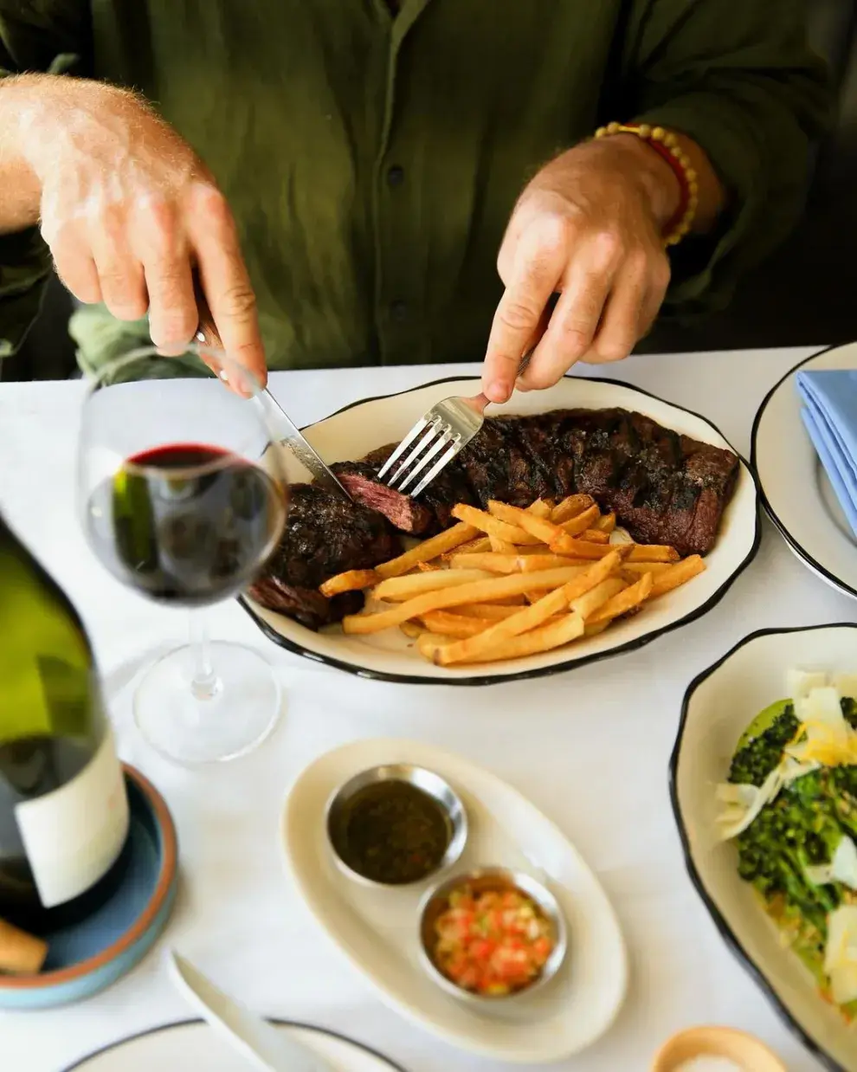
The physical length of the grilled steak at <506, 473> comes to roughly 282 mm.
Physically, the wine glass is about 190 mm in length.
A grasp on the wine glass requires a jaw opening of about 91 mm.
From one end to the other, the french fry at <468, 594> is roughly 157 mm.
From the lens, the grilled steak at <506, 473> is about 921 mm away.
